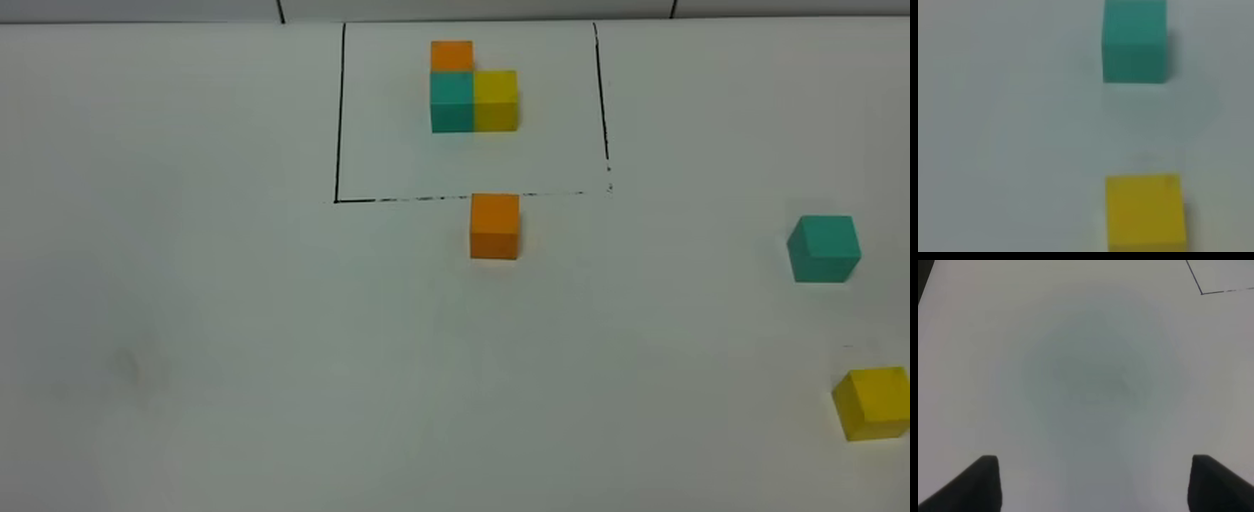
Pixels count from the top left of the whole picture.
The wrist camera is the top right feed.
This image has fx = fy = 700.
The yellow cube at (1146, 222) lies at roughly 355 mm from the camera.
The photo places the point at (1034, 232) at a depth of 391 mm.
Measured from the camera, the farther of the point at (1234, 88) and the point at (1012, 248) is the point at (1234, 88).
